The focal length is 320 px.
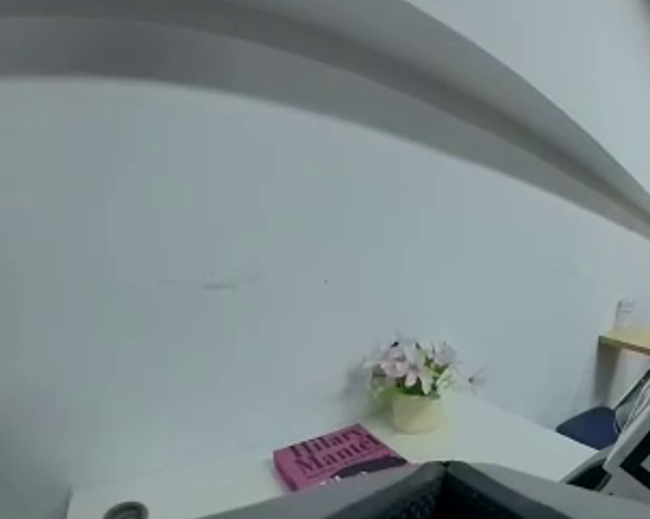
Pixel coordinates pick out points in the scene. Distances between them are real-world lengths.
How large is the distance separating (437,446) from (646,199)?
167.1 centimetres

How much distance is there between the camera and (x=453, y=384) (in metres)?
0.55

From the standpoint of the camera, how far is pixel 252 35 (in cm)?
51.2

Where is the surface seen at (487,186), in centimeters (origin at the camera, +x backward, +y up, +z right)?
(-74.6, 19.8, 39.4)

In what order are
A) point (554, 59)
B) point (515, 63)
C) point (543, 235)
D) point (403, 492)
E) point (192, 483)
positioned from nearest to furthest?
point (403, 492)
point (192, 483)
point (515, 63)
point (554, 59)
point (543, 235)

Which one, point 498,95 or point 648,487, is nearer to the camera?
point 648,487

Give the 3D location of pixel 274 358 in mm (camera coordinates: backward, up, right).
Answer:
(-561, -165, -91)

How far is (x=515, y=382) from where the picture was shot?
864 millimetres

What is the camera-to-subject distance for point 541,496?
5.9 cm

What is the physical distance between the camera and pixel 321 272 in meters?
0.59

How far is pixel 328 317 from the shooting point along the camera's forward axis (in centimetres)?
59.6

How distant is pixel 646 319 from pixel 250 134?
2776 mm

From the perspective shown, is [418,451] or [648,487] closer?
[648,487]

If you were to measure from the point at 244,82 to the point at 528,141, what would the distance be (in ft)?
2.50

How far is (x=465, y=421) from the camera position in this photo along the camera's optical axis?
1.903 feet

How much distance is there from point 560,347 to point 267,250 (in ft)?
3.68

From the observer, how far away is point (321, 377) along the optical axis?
59.6 centimetres

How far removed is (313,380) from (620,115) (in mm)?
1320

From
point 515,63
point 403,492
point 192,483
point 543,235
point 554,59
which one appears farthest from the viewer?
point 543,235

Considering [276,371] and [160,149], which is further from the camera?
[276,371]

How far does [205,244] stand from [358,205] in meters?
0.27

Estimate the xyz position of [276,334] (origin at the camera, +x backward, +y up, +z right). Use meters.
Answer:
(-0.561, -0.124, -0.084)

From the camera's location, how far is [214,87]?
50.0 centimetres
